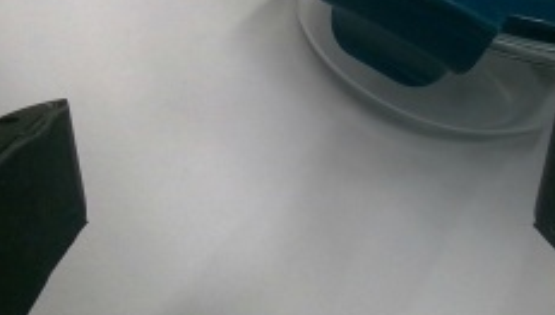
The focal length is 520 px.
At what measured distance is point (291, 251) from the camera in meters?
0.158

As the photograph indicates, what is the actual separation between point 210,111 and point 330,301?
78 mm

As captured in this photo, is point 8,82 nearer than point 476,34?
No

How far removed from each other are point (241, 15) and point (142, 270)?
0.396 feet

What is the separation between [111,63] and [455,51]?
121 mm

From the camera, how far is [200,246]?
15.4 centimetres

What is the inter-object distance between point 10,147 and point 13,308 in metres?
0.023

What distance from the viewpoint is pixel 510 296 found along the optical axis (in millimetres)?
162

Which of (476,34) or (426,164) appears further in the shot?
(426,164)

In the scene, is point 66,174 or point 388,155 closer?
point 66,174

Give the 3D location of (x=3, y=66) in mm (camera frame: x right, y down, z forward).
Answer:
(-97, -32, 182)

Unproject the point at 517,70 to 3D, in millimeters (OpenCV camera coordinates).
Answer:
(80, -29, 173)

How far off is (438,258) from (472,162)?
46 millimetres

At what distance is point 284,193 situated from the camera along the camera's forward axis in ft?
0.558

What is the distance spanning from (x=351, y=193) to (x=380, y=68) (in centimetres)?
4.4

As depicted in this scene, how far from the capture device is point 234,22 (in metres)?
0.217

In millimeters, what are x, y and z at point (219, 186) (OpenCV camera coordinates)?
(-18, 9, 167)

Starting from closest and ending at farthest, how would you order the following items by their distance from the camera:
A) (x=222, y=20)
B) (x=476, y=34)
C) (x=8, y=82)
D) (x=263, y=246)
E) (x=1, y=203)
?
1. (x=1, y=203)
2. (x=476, y=34)
3. (x=263, y=246)
4. (x=8, y=82)
5. (x=222, y=20)

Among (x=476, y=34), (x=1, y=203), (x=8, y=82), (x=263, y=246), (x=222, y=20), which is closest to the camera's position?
(x=1, y=203)

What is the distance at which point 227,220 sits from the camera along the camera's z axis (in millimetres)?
161

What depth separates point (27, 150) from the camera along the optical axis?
79mm

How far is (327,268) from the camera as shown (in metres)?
0.157

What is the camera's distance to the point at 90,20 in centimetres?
20.3
